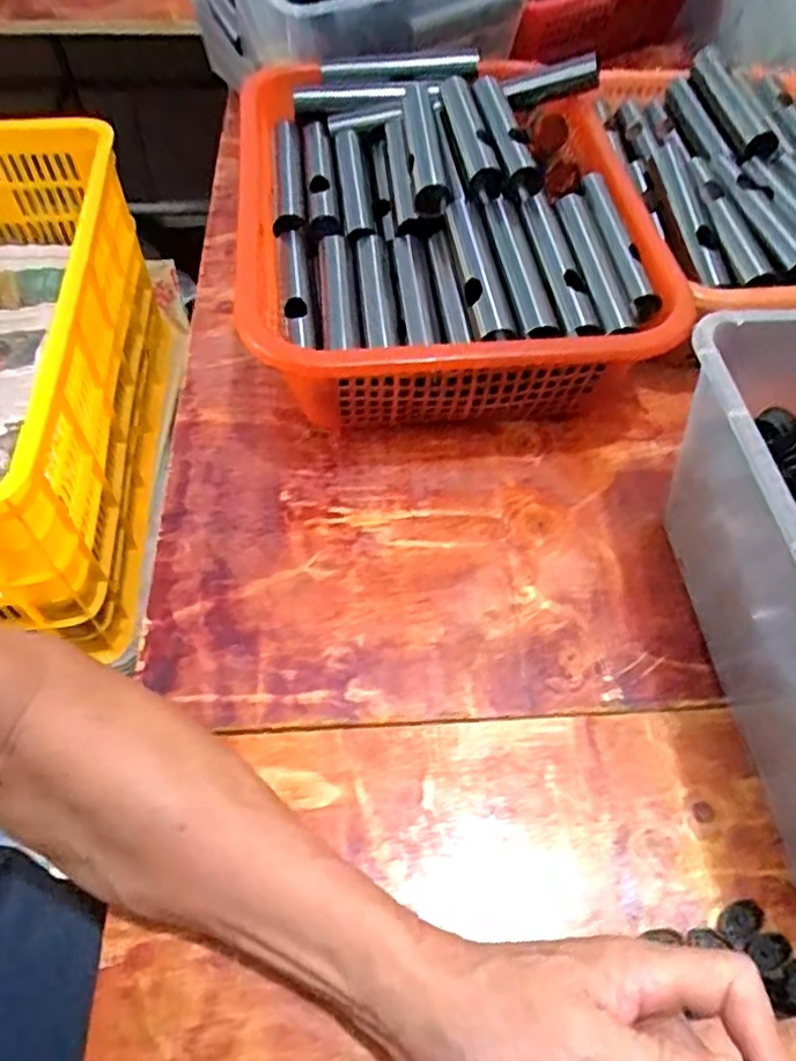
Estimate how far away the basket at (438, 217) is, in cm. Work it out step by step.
Endpoints: (235, 299), (695, 299)
Actual size: about 36.5 cm
Size in pixels = 695 - 235 = 460 px
Focal length: about 680 px
Distance = focal length * actual size / size in pixels = 680 * 36.5 / 460 = 54.0 cm
